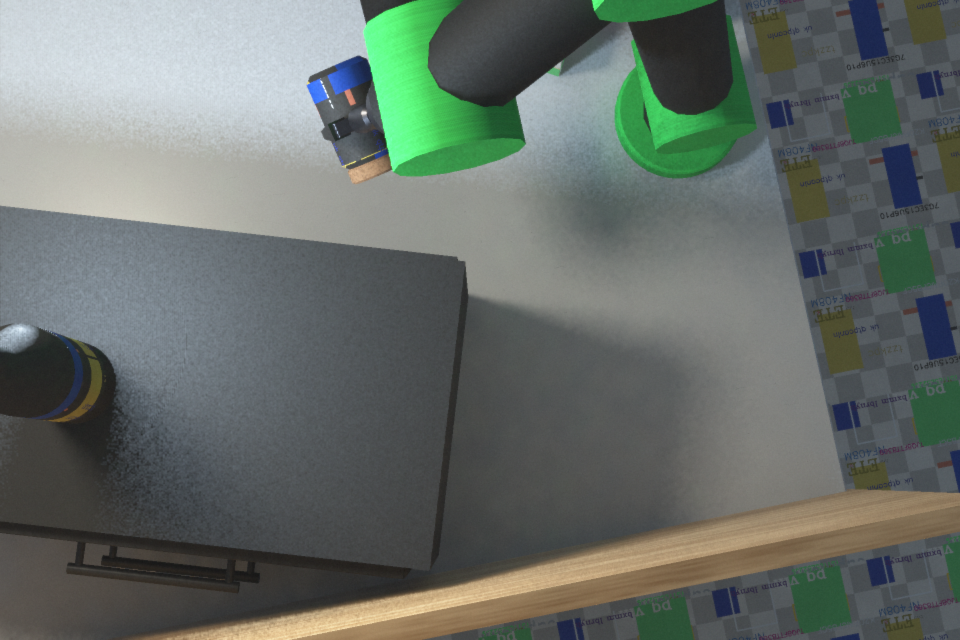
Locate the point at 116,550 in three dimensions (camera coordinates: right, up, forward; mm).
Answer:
(-383, -243, 1697)

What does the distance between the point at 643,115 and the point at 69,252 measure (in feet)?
2.138

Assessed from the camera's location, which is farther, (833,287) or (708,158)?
(833,287)

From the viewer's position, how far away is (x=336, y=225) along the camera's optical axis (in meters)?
1.810

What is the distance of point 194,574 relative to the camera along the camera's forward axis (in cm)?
169.1

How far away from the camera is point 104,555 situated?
1.697 meters

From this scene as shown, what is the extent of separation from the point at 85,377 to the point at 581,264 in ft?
2.067

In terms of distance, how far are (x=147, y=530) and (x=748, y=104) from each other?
2.391 feet

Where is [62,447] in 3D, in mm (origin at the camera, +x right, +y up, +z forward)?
(-386, -118, 1489)

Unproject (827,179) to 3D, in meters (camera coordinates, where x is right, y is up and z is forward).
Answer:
(0.558, 0.226, 2.583)

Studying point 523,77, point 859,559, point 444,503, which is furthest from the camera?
point 859,559

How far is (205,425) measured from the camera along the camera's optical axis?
4.890ft

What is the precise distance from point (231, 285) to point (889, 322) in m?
1.379

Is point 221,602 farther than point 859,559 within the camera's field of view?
No

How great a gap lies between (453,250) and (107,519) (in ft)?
1.712

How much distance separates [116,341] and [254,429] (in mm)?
153

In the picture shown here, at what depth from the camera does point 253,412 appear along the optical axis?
1492 mm

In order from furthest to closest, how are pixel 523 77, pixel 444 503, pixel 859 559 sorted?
pixel 859 559 > pixel 444 503 > pixel 523 77

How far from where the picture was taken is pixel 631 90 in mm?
1788

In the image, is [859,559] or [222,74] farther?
[859,559]

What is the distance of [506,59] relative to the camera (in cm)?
118.3

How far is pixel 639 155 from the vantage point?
1.783m

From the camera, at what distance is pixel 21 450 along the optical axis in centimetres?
148.9
